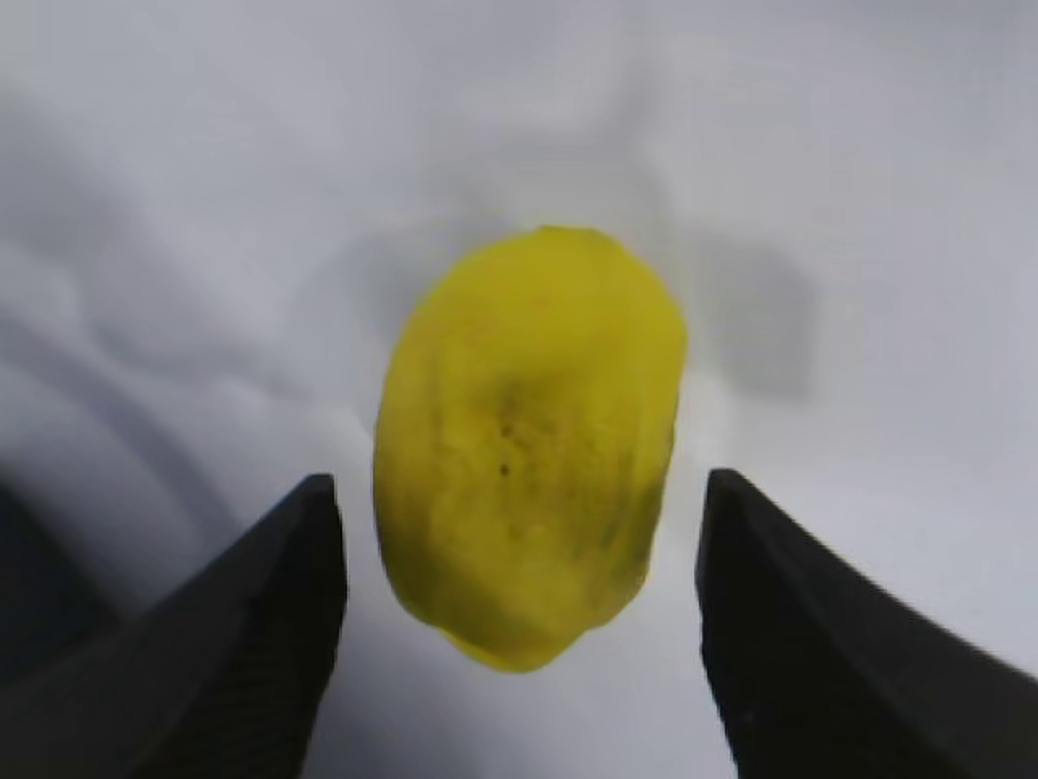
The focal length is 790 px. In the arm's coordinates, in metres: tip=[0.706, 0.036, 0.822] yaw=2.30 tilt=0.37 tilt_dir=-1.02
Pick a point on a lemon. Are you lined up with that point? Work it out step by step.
Lemon: pixel (527, 440)
Spot straight below the gripper: (515, 526)
Offset right in the image: about 0.006 m
Offset up in the image: about 0.022 m
Image right, in the arm's axes = (cos(yaw), sin(yaw)) = (cos(2.30), sin(2.30)) = (-0.666, 0.746)
Image up, in the arm's axes = (-sin(yaw), cos(yaw)) = (-0.746, -0.666)
Move = offset right * image right + offset up * image up = 0.006 * (-0.666, 0.746) + 0.022 * (-0.746, -0.666) = (-0.020, -0.010) m
Goal = tip + move = (0.706, 0.036) + (-0.020, -0.010) = (0.686, 0.026) m
Length of the move = sqrt((-0.020)^2 + (-0.010)^2) = 0.022 m
Lined up (within 0.02 m)? 0.022 >= 0.02, so no
